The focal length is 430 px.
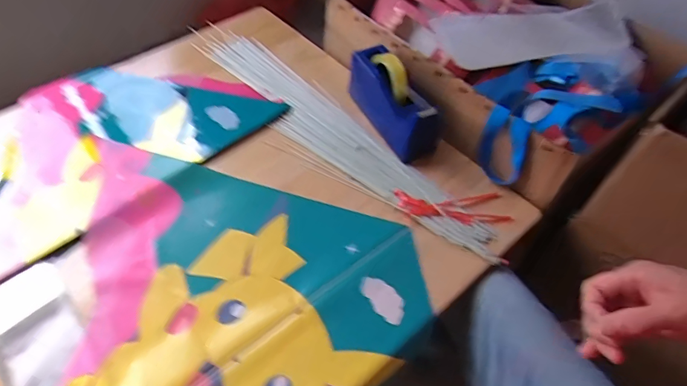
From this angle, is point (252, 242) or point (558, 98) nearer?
point (252, 242)

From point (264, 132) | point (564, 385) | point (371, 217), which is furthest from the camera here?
point (264, 132)

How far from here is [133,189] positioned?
0.675m

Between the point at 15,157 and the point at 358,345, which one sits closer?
the point at 358,345

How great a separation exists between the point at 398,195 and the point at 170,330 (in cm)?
37.9

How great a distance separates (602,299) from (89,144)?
755 mm

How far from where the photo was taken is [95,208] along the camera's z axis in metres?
0.652

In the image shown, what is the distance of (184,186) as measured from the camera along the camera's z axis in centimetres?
68.3

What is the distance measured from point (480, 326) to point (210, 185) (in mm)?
452

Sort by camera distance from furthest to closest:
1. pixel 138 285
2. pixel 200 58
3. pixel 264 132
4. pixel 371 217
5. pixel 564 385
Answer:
pixel 200 58
pixel 264 132
pixel 371 217
pixel 138 285
pixel 564 385

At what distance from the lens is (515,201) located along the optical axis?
69.6 cm

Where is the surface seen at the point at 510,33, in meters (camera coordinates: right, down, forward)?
(0.331, -0.316, 0.864)

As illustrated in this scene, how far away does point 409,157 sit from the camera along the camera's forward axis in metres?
0.731

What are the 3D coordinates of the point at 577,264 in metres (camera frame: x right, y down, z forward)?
(0.369, 0.113, 0.698)

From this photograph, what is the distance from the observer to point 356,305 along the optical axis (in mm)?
586

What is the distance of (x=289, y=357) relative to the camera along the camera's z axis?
53.9cm

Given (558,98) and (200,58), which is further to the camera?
(200,58)

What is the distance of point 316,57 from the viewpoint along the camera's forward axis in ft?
3.218

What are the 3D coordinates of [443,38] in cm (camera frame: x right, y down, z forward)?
(19.1, -29.7, 83.4)

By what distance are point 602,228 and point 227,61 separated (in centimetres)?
75.1

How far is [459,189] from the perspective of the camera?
0.718m

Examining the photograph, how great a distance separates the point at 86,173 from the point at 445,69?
2.040 feet

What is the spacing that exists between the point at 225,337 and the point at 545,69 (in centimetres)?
66.2
